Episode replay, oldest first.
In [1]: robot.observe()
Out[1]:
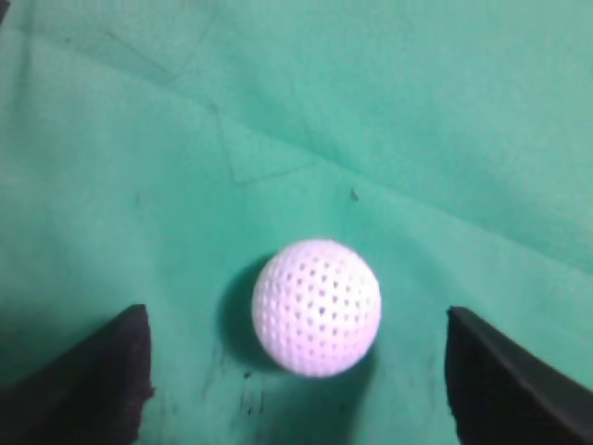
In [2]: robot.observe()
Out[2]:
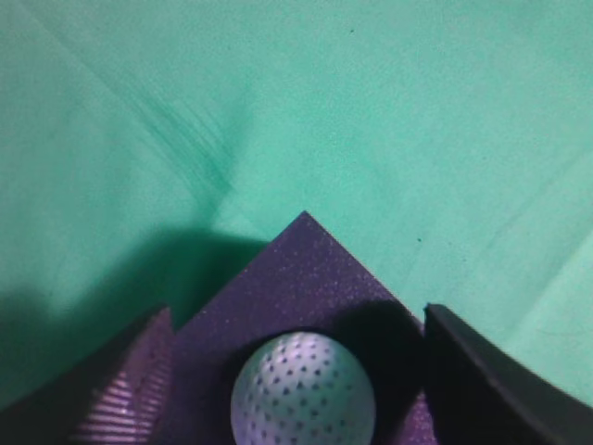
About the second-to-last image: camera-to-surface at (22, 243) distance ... 18.1 cm
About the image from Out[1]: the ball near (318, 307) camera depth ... 13.7 cm
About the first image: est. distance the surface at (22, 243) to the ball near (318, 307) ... 12.4 cm
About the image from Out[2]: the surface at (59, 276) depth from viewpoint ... 24.2 cm
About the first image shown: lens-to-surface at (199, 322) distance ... 17.6 cm
